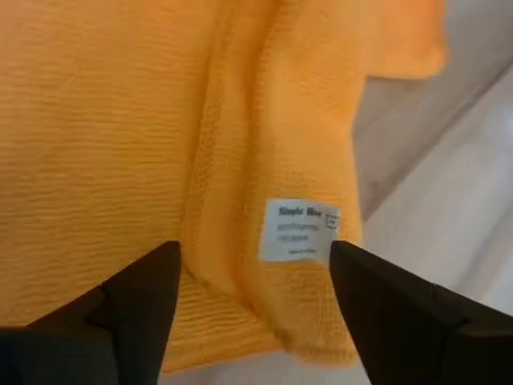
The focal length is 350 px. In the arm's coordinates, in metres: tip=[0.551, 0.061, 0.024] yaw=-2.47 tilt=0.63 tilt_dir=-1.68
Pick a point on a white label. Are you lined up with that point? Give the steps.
White label: at (300, 231)
Where the gripper would land if lowered vertically: (253, 252)
Error right in the image ≈ 0.016 m
Error up in the image ≈ 0.007 m
Image right, in the arm's axes = (cos(yaw), sin(yaw)) = (cos(-2.47), sin(-2.47)) = (-0.783, -0.622)
Image up, in the arm's axes = (-sin(yaw), cos(yaw)) = (0.622, -0.783)
Move = error right · image right + error up · image up = 0.016 · (-0.783, -0.622) + 0.007 · (0.622, -0.783) = (-0.008, -0.015) m
Target = tip + move = (0.551, 0.061) + (-0.008, -0.015) = (0.543, 0.046) m
Distance to move = √((-0.008)² + (-0.015)²) = 0.017 m
Lined up (within 0.02 m)? 0.017 < 0.02, so yes
